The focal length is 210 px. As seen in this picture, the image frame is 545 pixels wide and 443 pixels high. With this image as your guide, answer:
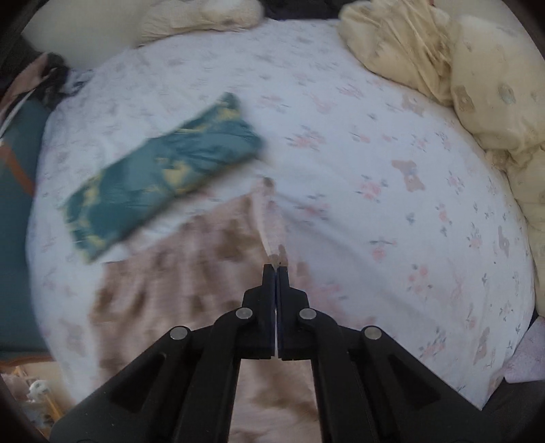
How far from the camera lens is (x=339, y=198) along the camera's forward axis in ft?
0.875

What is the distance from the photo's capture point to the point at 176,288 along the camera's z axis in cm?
21.0

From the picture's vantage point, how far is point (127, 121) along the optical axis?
1.108 ft

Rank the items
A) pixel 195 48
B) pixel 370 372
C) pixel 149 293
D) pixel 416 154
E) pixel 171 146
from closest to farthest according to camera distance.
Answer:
pixel 370 372 → pixel 149 293 → pixel 171 146 → pixel 416 154 → pixel 195 48

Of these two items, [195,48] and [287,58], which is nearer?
[287,58]

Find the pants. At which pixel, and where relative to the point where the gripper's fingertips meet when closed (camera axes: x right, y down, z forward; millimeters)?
[191, 266], offset (-93, 19, 89)

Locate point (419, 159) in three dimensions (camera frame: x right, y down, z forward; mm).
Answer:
(255, -104, 293)

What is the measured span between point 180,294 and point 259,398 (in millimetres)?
149

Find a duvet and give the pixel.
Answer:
(460,75)

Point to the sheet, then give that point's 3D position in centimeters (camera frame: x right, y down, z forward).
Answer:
(375, 143), at (16.7, -12.4, 30.1)

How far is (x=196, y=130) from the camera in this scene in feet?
0.853

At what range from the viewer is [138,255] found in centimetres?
22.4

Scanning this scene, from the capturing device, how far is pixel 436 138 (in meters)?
0.315

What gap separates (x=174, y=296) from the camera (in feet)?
0.677

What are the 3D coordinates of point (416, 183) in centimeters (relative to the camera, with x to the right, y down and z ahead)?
(22.7, -5.6, 27.5)

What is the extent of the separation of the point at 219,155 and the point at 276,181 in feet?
0.268

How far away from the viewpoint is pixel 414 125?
32.4cm

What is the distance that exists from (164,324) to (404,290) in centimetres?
29.8

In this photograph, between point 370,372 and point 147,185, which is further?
point 147,185

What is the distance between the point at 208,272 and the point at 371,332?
0.189 metres
